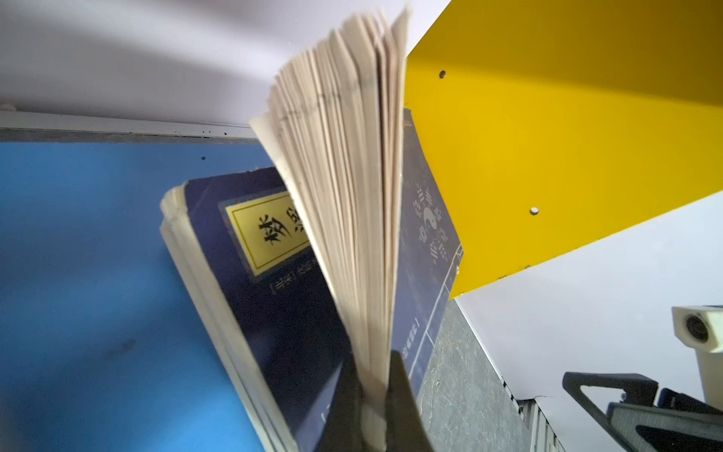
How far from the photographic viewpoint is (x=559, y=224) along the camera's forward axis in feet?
0.604

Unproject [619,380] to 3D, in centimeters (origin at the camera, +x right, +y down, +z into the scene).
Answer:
(23.4, 13.6, 23.4)

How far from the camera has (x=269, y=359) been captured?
0.104 m

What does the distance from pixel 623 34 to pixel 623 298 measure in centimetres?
49.3

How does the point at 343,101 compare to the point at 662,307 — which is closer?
the point at 343,101

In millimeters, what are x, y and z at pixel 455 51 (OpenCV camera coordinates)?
(70, -125, 198)

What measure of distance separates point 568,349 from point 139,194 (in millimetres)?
703

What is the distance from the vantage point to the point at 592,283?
466mm

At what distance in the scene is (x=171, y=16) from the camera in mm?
262

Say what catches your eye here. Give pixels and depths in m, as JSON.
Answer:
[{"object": "yellow label", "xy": [268, 232], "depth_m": 0.119}]

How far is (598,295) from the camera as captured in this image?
1.530ft

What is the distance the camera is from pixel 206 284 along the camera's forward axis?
0.099 meters

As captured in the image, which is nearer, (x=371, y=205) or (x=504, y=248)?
(x=371, y=205)

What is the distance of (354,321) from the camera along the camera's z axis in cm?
7.2

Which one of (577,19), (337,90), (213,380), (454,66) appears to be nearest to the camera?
(337,90)

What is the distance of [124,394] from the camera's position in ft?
0.353

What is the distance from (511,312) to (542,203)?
1.452ft

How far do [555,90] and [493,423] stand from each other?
525 millimetres
